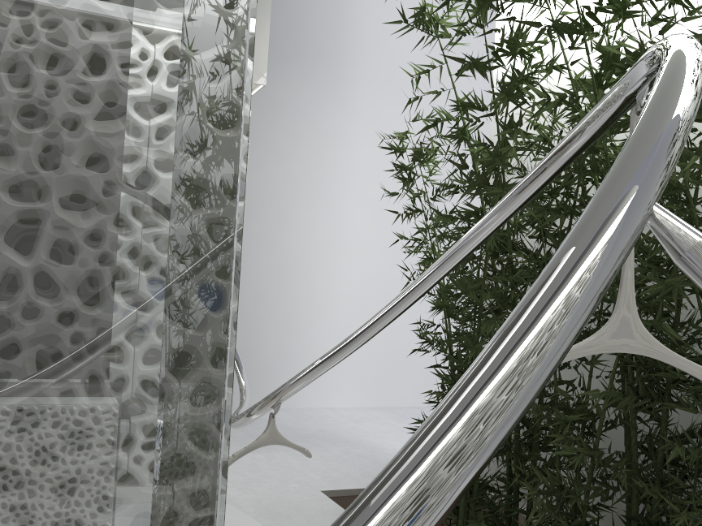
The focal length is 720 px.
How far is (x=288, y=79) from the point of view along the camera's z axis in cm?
881

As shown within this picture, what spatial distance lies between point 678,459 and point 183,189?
10.1ft

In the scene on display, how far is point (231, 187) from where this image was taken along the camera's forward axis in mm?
1443

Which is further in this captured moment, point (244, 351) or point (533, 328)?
point (244, 351)

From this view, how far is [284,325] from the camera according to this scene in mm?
8757

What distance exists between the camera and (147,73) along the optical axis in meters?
1.38

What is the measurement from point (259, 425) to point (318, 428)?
0.62 metres

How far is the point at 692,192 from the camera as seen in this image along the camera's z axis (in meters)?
4.00

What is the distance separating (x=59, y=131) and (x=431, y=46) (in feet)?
29.1

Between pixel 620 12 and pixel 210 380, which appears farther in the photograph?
pixel 620 12

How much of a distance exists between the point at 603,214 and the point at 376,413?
828cm

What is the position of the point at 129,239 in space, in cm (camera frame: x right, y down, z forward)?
(-42, -4, 136)

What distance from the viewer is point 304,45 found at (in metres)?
8.90

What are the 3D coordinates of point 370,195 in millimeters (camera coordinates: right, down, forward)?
(243, -866, 9245)

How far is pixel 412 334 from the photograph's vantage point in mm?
9474

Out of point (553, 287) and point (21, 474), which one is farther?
point (21, 474)

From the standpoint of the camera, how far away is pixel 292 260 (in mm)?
8807

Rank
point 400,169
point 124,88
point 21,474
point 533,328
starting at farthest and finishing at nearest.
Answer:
point 400,169 > point 124,88 > point 21,474 > point 533,328

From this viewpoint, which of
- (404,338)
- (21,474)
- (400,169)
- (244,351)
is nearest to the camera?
(21,474)

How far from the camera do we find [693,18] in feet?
9.39

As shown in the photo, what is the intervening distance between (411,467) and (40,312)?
3.21 ft

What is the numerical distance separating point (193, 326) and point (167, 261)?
14cm

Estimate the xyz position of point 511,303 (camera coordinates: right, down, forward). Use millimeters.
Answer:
(908, 228, 4082)
